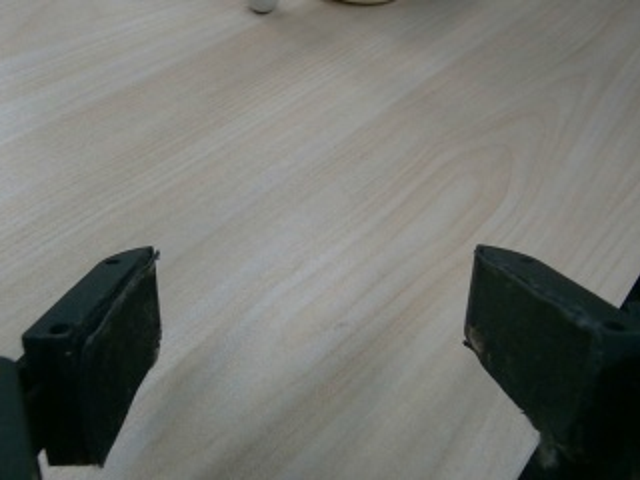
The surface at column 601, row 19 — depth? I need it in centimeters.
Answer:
26.1 centimeters
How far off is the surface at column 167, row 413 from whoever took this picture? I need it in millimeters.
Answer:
109 millimeters
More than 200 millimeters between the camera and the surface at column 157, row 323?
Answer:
nope
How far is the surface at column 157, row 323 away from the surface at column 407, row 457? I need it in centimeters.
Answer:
7.3 centimeters
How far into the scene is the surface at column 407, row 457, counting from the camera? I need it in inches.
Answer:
4.5 inches
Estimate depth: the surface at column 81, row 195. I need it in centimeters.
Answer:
14.1 centimeters
